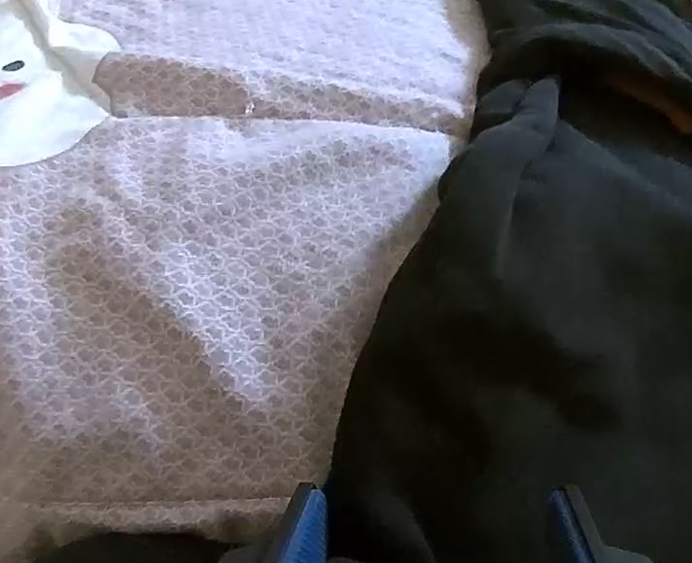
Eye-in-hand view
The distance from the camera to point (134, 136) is 16.5 centimeters.
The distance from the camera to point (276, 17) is 23.1 centimeters.
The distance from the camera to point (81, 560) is 11.7 centimeters.
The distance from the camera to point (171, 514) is 12.6 centimeters.
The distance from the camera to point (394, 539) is 11.3 centimeters.
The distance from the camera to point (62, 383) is 12.8 centimeters.
